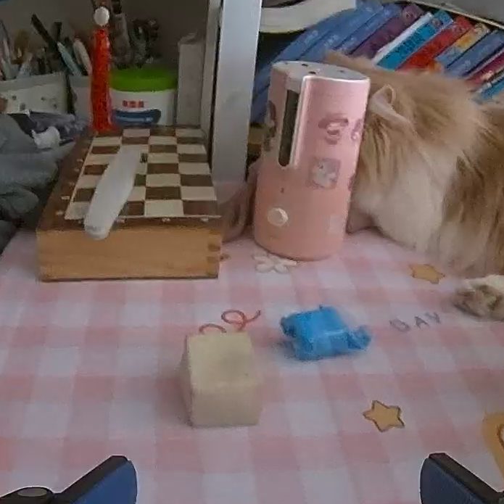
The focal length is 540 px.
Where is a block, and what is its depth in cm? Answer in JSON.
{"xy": [220, 373], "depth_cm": 30.0}
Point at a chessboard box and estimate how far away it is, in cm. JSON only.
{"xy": [143, 246], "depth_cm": 39.7}
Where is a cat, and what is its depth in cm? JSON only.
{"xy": [469, 183], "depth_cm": 49.3}
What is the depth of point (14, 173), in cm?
42.9
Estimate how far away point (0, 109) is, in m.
0.616
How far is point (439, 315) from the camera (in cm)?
42.6
